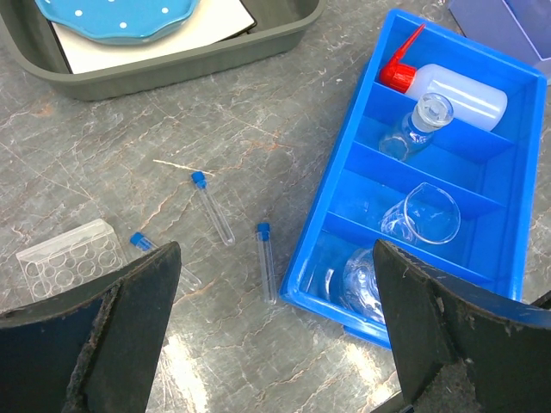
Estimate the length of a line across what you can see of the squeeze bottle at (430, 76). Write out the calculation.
Real span ≈ 14.6 cm
Opposite edges: (397, 49), (491, 128)
Span in the image = √((491 - 397)² + (128 - 49)²) = 123 px
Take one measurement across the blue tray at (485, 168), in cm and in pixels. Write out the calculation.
Real span ≈ 20.0 cm
Opposite edges: (331, 155), (528, 230)
Span in the image = √((528 - 331)² + (230 - 155)²) = 211 px
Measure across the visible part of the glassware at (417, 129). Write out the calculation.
Real span ≈ 3.8 cm
Opposite edges: (404, 116), (430, 141)
Span in the image = √((430 - 404)² + (141 - 116)²) = 36 px
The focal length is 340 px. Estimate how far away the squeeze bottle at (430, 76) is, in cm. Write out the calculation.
Depth = focal length × real span / span in the image = 340 × 14.6 / 123 = 40.4 cm
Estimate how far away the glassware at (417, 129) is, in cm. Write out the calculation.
Depth = focal length × real span / span in the image = 340 × 3.8 / 36 = 35.9 cm
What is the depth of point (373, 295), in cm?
30.7
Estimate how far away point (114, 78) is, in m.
0.346
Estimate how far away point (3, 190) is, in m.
0.340
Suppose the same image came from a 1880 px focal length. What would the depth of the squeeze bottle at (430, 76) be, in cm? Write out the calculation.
Depth = focal length × real span / span in the image = 1880 × 14.6 / 123 = 223.2 cm
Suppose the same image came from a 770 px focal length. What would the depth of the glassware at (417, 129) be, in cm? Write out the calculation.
Depth = focal length × real span / span in the image = 770 × 3.8 / 36 = 81.3 cm
